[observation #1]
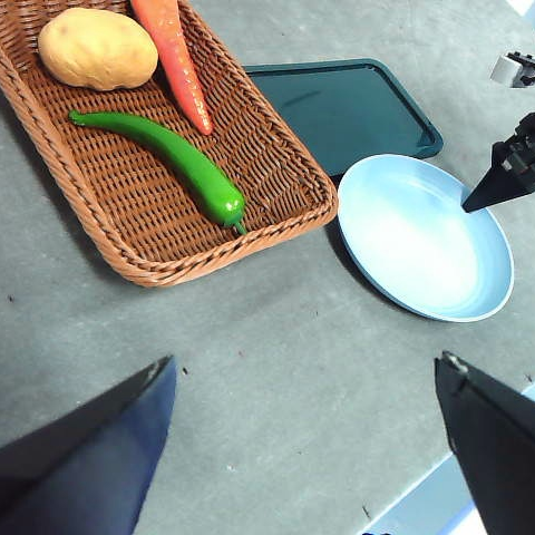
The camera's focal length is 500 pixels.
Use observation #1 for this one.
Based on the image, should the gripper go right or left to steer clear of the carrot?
right
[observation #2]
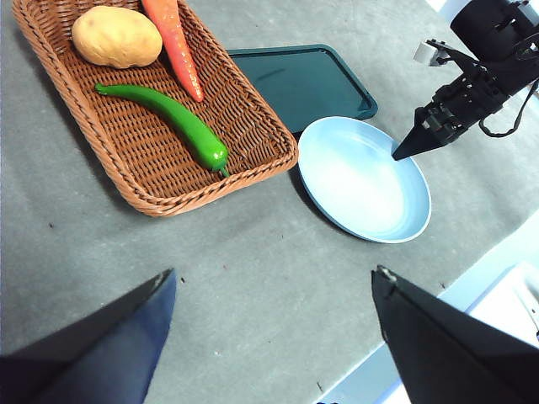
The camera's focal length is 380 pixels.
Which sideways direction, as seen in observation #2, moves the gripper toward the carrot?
left
